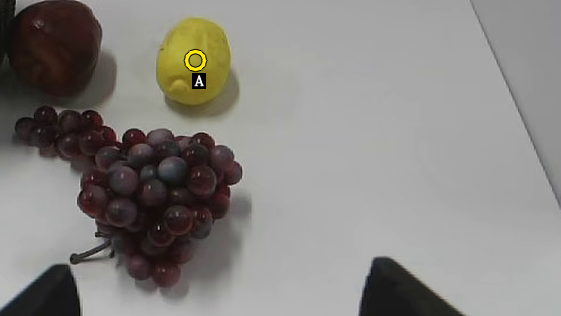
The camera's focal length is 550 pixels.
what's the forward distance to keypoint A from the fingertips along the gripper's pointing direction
Around 34.7 cm to go.
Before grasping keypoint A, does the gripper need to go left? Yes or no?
yes
